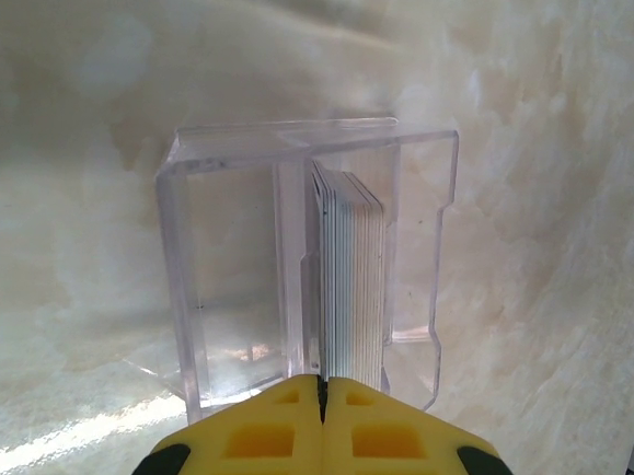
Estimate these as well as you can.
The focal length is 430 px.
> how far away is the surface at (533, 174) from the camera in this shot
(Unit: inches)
About 10.0 inches.
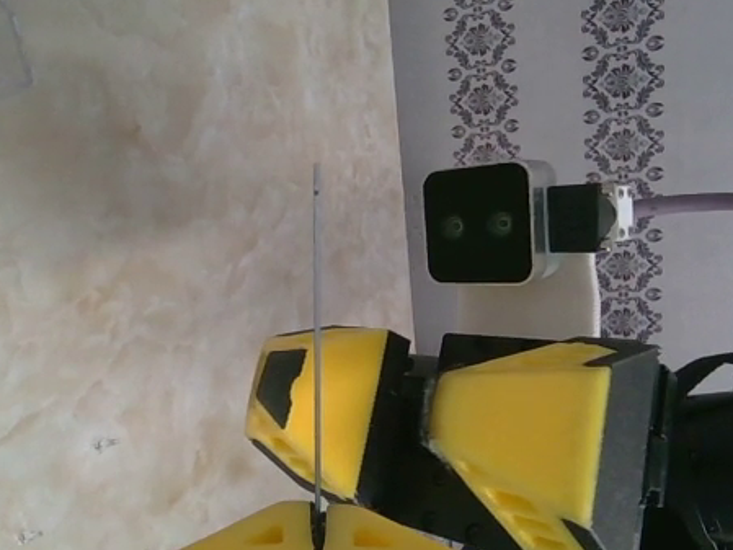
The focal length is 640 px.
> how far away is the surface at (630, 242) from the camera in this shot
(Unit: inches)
About 26.1 inches.
